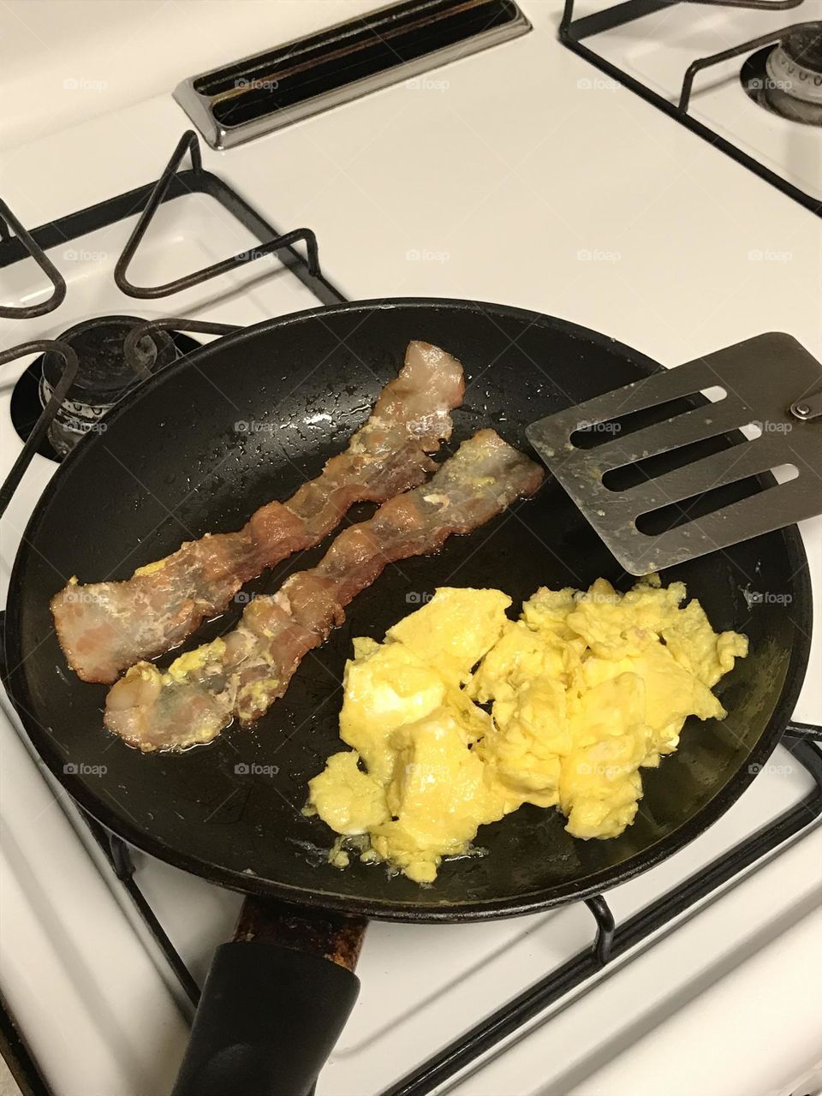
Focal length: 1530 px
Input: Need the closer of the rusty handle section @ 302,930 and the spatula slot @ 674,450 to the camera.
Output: The rusty handle section.
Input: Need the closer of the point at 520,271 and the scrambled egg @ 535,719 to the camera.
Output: The scrambled egg @ 535,719.
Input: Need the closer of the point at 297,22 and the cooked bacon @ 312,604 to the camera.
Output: The cooked bacon @ 312,604.
